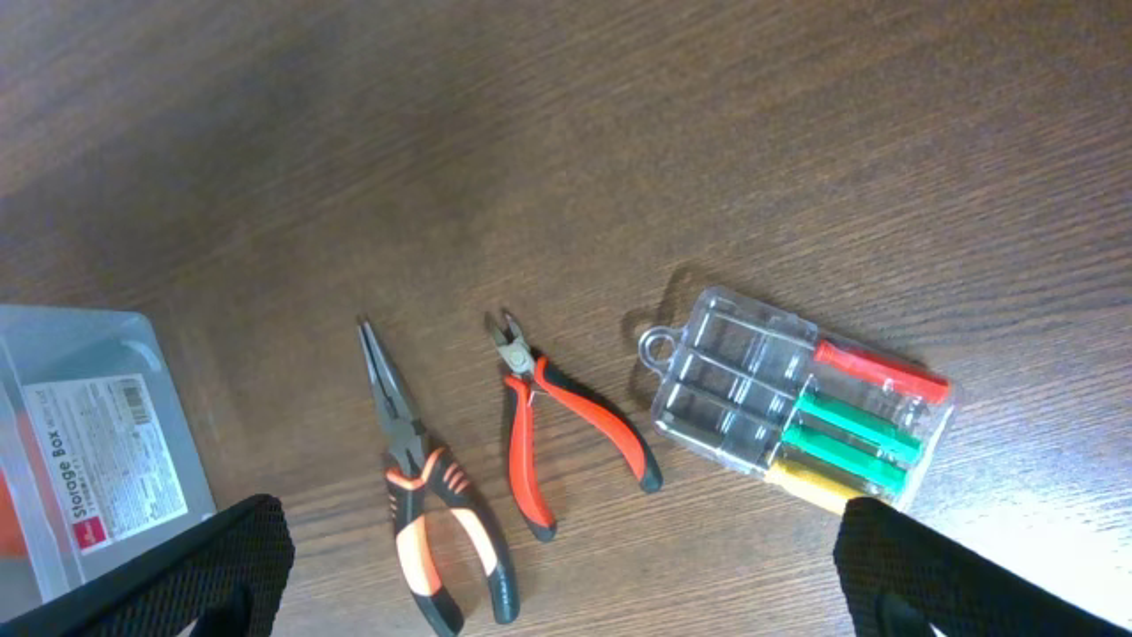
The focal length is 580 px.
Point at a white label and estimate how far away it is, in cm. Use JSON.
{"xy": [115, 483], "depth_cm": 27.2}
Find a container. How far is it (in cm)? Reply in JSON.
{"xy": [810, 413], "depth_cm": 24.9}
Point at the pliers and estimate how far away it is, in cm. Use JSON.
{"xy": [427, 471], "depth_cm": 28.6}
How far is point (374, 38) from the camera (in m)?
0.305
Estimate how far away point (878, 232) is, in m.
0.251
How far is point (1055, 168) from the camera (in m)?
0.236
